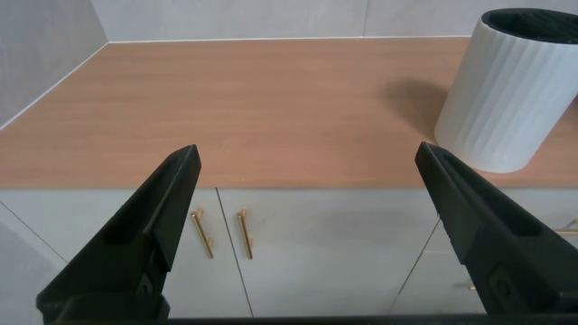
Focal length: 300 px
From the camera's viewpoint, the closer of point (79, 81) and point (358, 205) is point (358, 205).
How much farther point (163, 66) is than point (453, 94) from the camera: 33.3 centimetres.
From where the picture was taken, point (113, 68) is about 77.9 centimetres away.
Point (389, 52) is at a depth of 82.4 centimetres.
